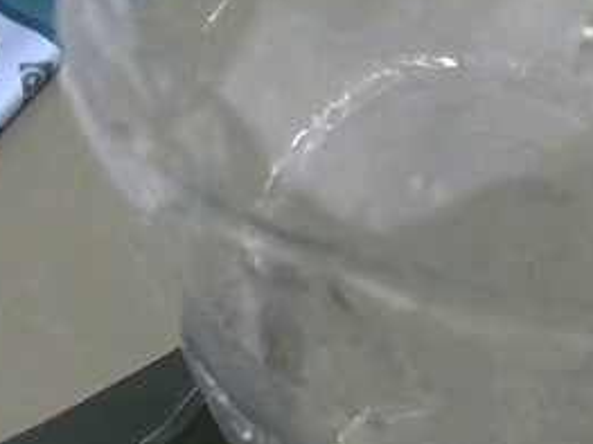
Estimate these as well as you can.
For pixel (154, 269) and pixel (154, 418), which is farther from the camera?
(A) pixel (154, 418)
(B) pixel (154, 269)
B

What distance is pixel (5, 131) from the camera at?
(A) 21.5 centimetres
(B) 43.4 centimetres
B

Find the distance between pixel (62, 402) and the camera.
(A) 38.4 centimetres
(B) 61.0 centimetres
(C) 15.2 centimetres
(D) 24.1 centimetres
A

